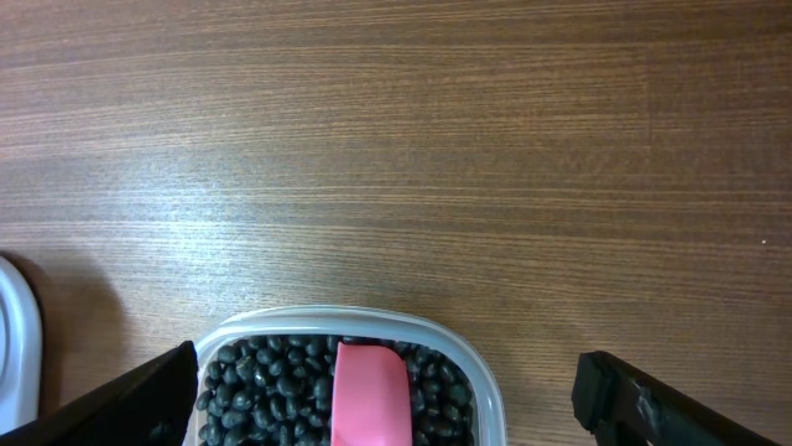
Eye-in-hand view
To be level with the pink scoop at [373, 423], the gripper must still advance 5.1 cm.
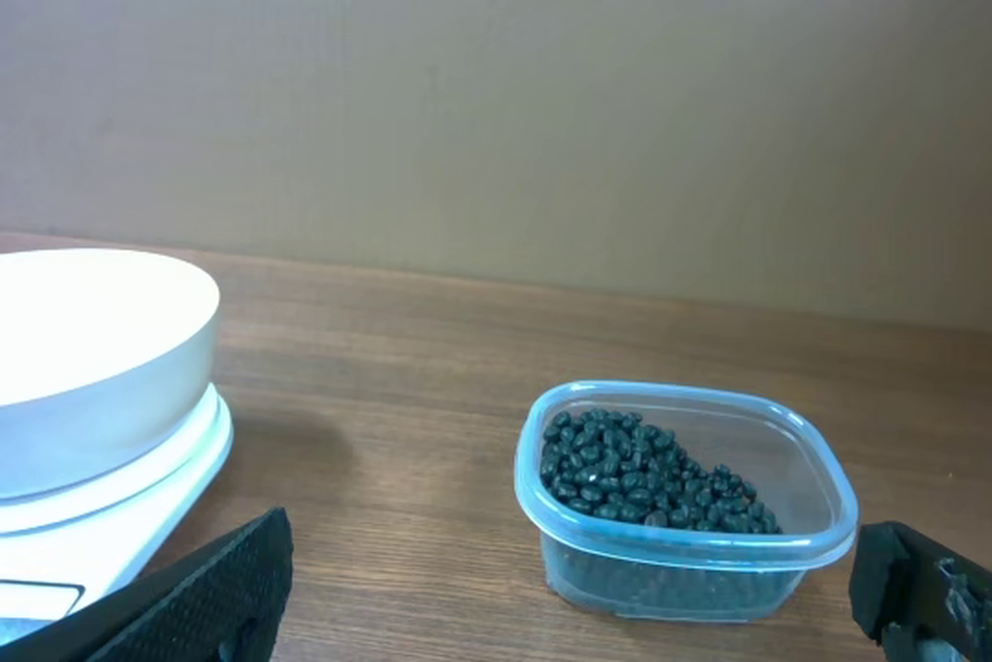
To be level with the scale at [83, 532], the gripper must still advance 13.4 cm.
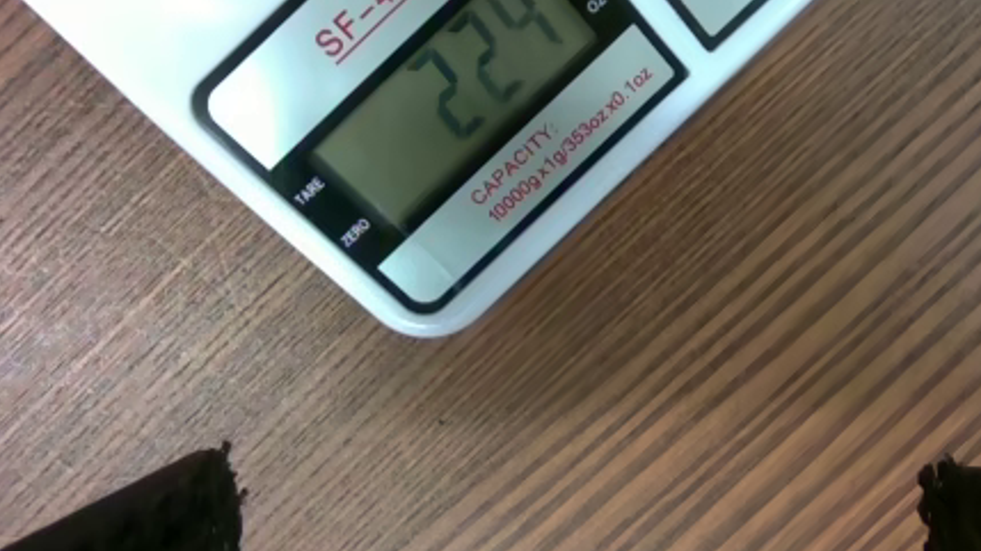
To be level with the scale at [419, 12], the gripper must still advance 5.8 cm.
